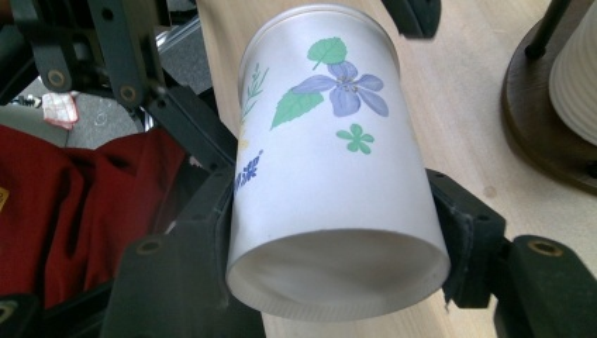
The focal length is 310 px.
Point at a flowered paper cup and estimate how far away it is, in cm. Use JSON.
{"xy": [338, 257], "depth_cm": 6.0}
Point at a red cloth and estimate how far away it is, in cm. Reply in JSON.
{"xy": [83, 204], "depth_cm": 30.0}
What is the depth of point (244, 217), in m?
0.062
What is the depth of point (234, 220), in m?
0.066
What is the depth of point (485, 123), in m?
0.167
